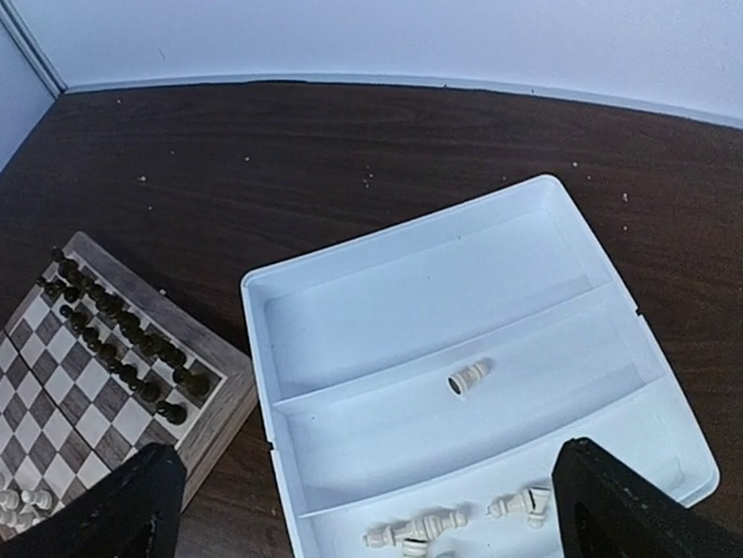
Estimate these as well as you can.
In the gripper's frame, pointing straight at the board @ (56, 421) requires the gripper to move down.
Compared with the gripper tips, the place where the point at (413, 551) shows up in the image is lower.
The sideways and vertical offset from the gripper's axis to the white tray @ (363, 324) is 0.2 cm to the left and 12.2 cm down.
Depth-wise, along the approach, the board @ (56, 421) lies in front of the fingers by 15.8 cm.
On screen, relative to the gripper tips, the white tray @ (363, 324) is higher.
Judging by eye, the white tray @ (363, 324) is 35.2 cm from the camera.
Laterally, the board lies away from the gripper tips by 27.0 cm to the left.
